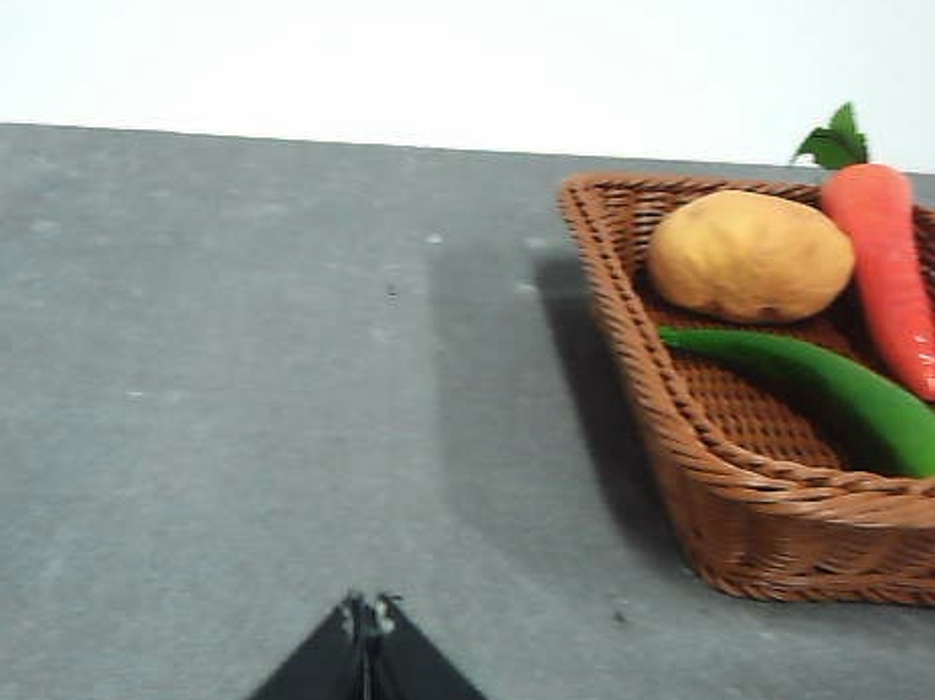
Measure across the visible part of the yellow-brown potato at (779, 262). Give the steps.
Real size ≈ 9.4 cm
Endpoints: (650, 241), (853, 275)
Apparent size = √((853 − 650)² + (275 − 241)²) = 206 px
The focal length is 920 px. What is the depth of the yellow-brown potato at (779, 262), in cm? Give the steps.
Distance = focal length × real size ÷ apparent size = 920 × 9.4 ÷ 206 = 42.0 cm
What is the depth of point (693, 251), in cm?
44.1
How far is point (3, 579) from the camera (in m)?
0.297
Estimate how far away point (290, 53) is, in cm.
70.0
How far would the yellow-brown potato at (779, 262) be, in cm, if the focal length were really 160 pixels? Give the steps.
Distance = focal length × real size ÷ apparent size = 160 × 9.4 ÷ 206 = 7.3 cm
